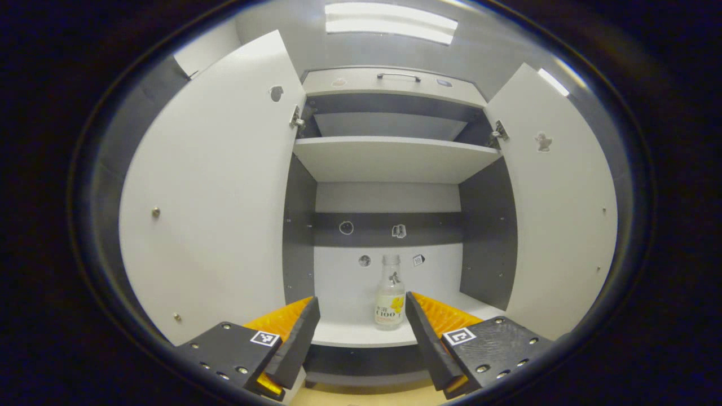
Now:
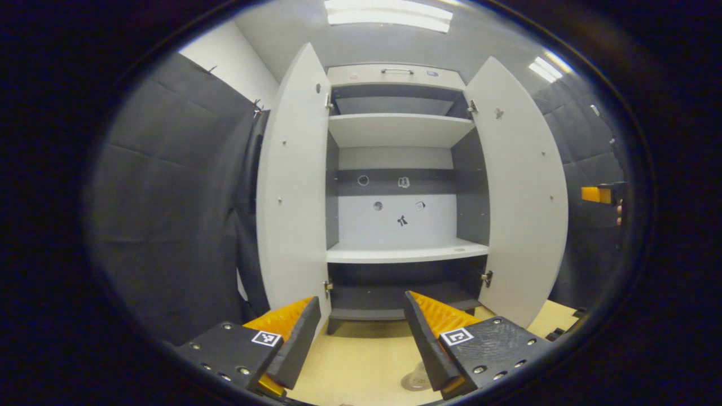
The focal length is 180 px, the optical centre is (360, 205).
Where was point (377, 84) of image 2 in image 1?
[369, 94]
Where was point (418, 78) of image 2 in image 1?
[426, 88]
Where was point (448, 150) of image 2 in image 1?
[456, 188]
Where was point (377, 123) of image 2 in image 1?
[366, 150]
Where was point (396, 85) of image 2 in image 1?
[395, 96]
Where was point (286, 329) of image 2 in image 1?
on the gripper
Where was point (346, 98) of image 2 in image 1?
[327, 114]
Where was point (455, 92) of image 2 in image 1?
[473, 109]
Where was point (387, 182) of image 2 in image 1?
[378, 231]
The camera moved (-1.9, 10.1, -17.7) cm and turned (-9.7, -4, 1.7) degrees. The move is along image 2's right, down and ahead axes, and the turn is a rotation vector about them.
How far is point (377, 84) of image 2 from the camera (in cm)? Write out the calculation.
Match in image 1: (369, 94)
Lens distortion: too large to triangulate
Depth by eye ≈ 49.2 cm
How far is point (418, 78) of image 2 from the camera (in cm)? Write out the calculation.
Match in image 1: (426, 88)
Lens distortion: too large to triangulate
Depth by eye ≈ 46.2 cm
